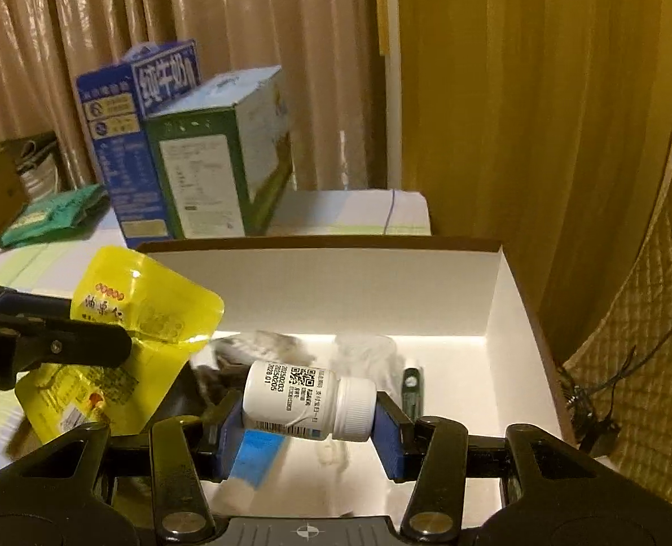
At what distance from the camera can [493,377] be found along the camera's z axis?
14.20 inches

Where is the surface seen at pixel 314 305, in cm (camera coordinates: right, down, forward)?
(-2.0, 3.1, 39.9)

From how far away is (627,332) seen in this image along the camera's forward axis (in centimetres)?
60.3

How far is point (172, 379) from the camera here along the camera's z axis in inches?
6.55

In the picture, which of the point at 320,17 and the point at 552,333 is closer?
the point at 552,333

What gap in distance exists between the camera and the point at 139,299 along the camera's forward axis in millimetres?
175

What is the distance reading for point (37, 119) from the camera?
1.47 meters

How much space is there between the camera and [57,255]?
1.954 feet

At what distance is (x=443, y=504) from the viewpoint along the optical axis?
0.06 m

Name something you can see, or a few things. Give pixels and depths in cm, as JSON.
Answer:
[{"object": "white pill bottle", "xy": [302, 400], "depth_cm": 12.8}]

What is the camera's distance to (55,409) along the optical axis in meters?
0.16

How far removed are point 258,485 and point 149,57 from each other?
0.52 m

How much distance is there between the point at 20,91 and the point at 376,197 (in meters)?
1.79

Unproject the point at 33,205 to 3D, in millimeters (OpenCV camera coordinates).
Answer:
(-603, -147, 683)

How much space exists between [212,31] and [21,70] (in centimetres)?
94.7

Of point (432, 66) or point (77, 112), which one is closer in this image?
point (432, 66)

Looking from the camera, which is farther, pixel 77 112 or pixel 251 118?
pixel 77 112

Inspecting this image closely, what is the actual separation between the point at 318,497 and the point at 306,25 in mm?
1353
